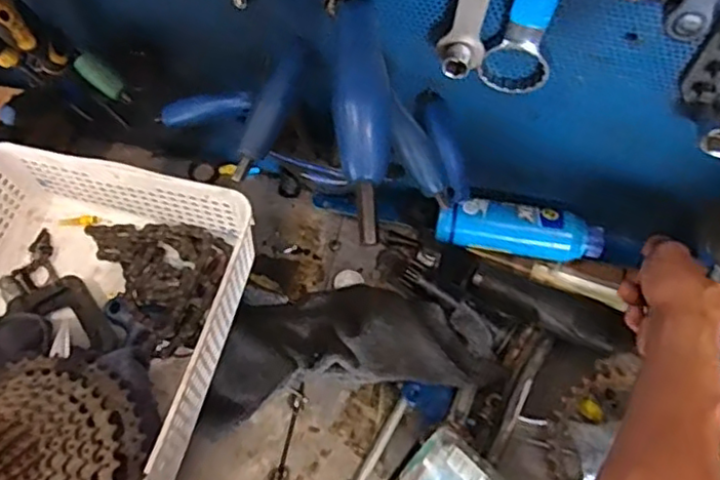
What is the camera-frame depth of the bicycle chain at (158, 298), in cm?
54.6
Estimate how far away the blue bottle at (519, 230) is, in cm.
62.4
